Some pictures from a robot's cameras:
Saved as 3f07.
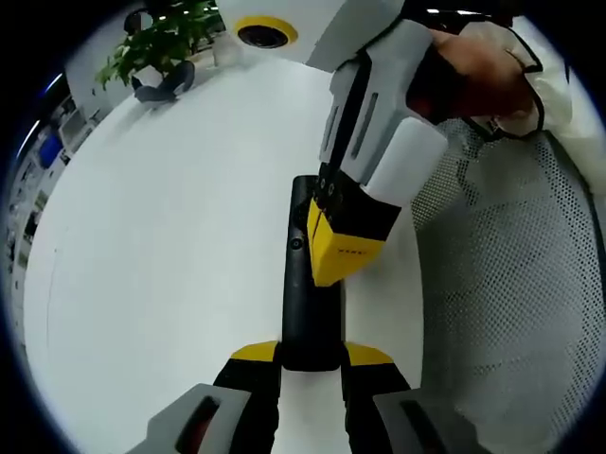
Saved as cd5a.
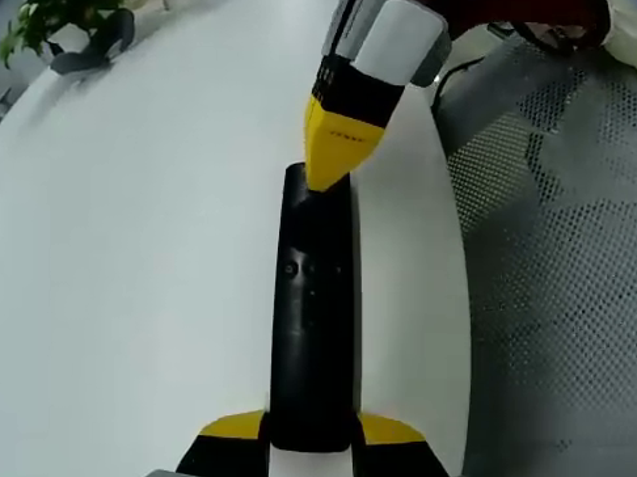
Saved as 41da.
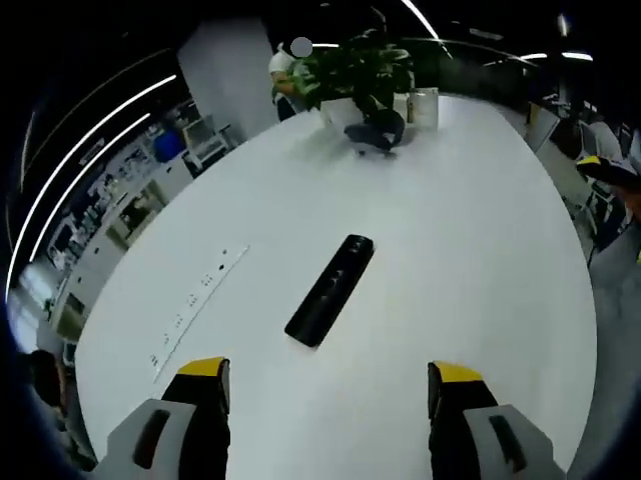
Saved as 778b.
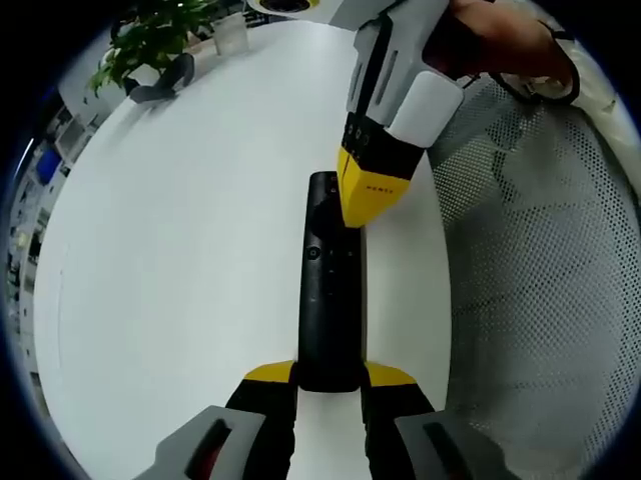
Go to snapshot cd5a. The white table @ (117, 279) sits 5.6 in from the camera.
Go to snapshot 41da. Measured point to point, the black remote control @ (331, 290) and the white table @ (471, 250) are 7.6 in apart.
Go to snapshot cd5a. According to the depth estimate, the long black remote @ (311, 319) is 5.0 in from the camera.
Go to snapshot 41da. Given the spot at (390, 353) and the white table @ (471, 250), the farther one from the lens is the white table @ (471, 250).
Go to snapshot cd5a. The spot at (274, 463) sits 4.1 in from the camera.
